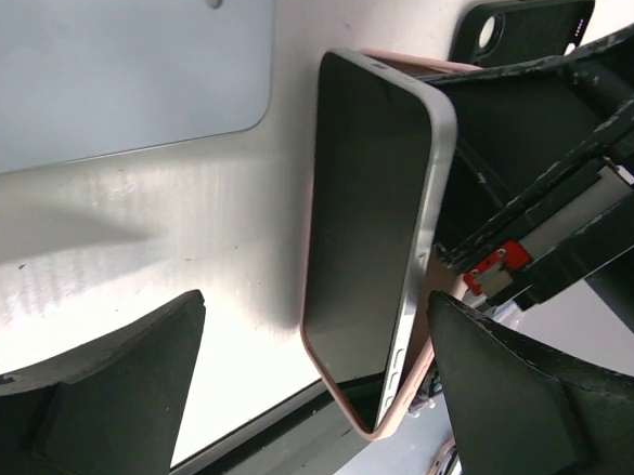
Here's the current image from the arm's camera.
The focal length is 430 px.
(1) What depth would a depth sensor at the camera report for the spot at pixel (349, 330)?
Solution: 0.181 m
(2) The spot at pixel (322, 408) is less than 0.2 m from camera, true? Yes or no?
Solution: no
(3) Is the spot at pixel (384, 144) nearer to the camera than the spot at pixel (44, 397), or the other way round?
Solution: the spot at pixel (44, 397)
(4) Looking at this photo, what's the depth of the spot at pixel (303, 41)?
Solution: 0.155 m
